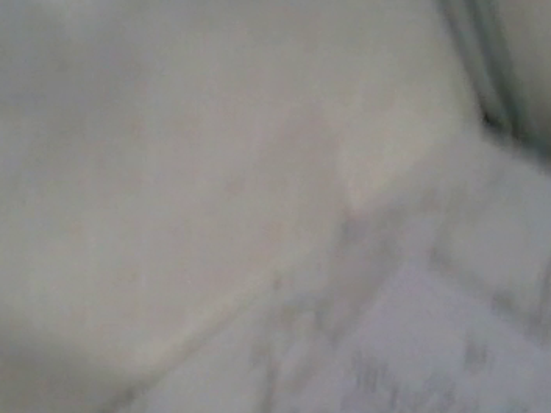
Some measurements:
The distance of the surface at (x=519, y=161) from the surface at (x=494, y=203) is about 5 centimeters.
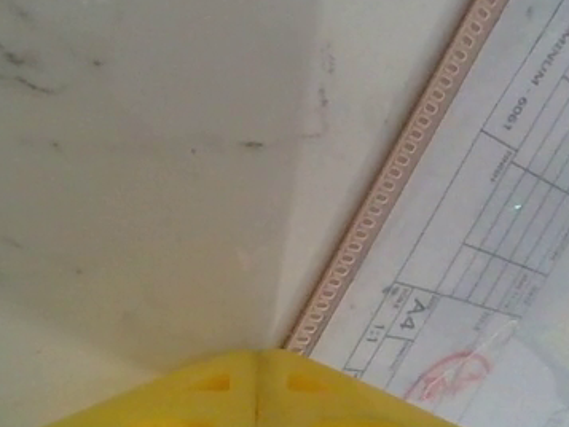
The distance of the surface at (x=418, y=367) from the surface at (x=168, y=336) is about 5 centimeters.
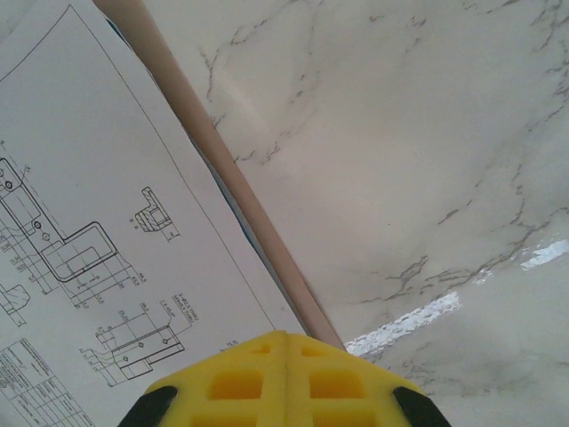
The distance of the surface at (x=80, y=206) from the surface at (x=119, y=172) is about 3 centimeters.
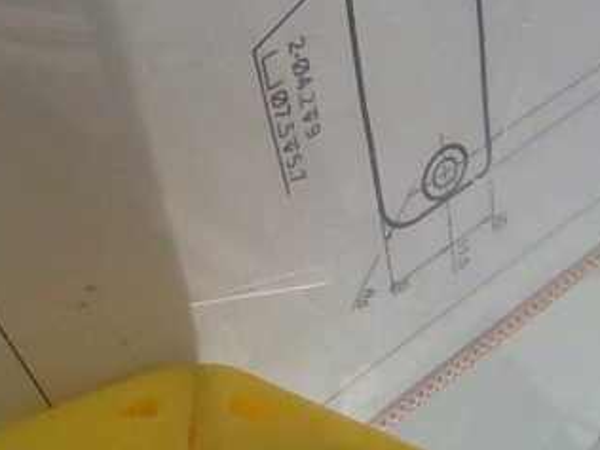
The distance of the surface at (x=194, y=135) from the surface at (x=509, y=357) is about 9 centimeters.
